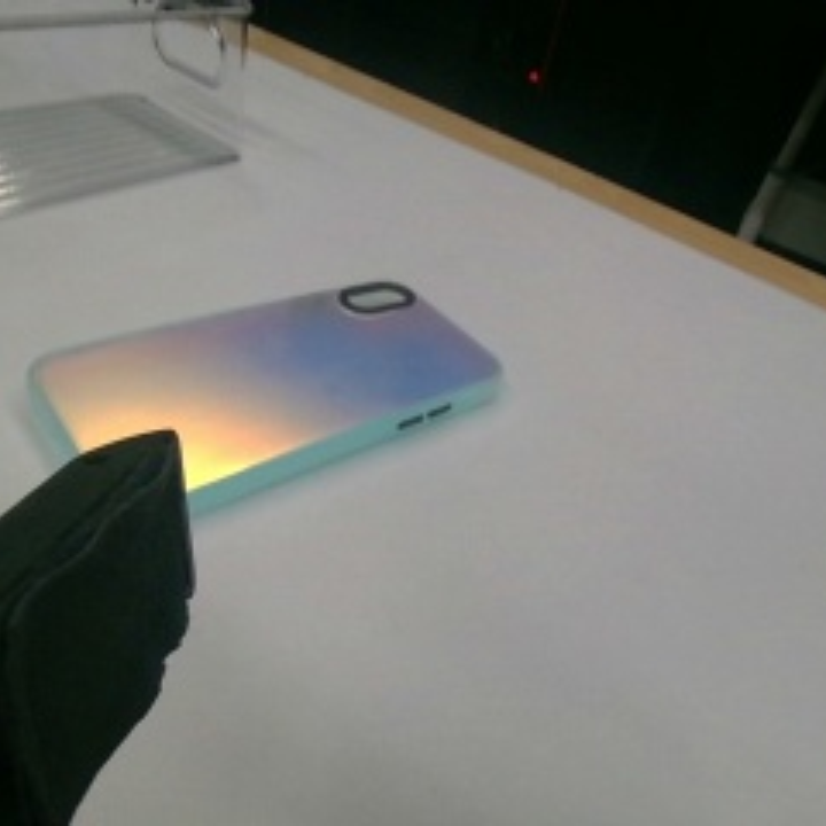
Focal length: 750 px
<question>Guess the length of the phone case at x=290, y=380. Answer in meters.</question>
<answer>About 0.147 m.</answer>
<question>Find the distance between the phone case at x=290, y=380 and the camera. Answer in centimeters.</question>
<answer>Its depth is about 25.0 cm.</answer>
